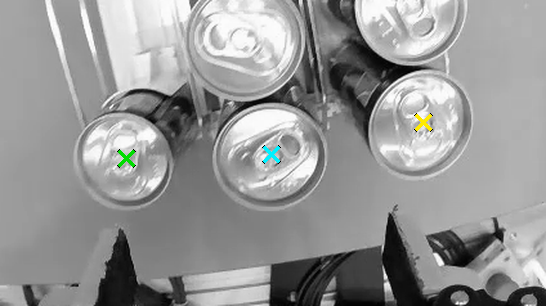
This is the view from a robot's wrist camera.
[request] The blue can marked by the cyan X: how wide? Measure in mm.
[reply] The true width of the blue can marked by the cyan X is 52 mm.
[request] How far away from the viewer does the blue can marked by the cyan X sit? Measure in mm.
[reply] The camera is separated from the blue can marked by the cyan X by 211 mm.
